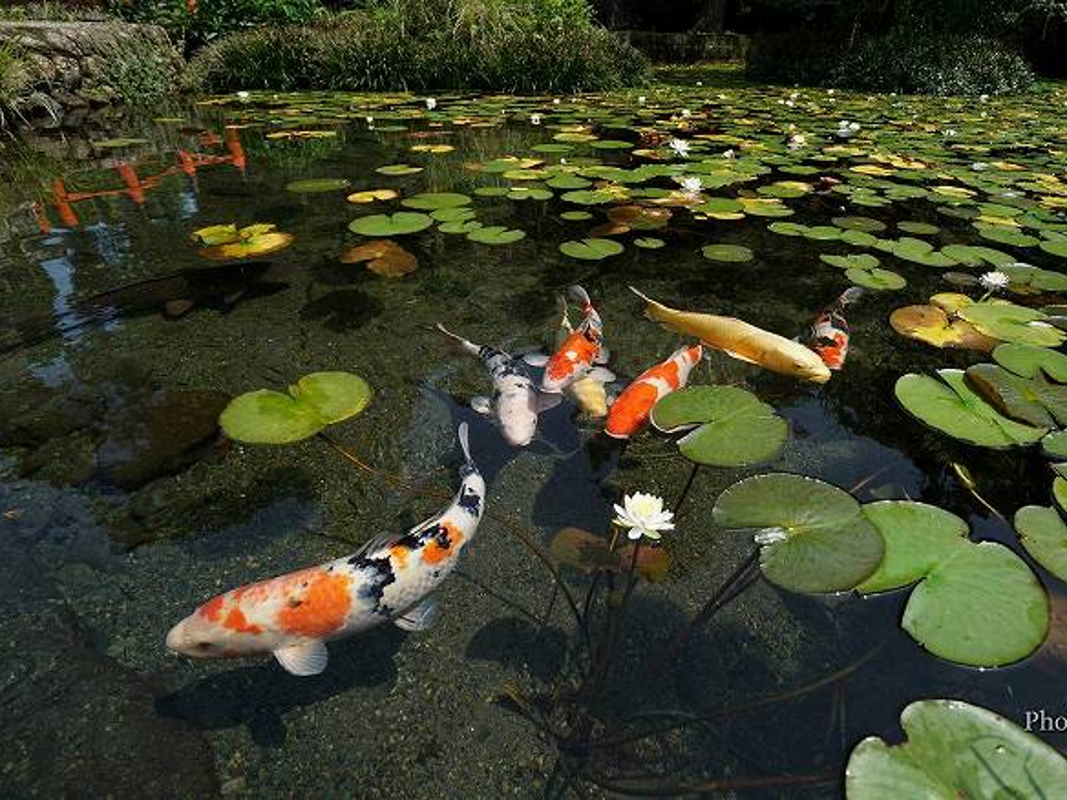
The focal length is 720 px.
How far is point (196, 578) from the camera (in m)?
1.168
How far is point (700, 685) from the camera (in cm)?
104.6
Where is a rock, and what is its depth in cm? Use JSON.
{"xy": [159, 435], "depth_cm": 145.2}
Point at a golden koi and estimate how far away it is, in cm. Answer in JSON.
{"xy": [742, 340], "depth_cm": 166.4}
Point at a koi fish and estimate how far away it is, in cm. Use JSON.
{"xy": [338, 592], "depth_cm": 105.1}
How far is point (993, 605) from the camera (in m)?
1.037
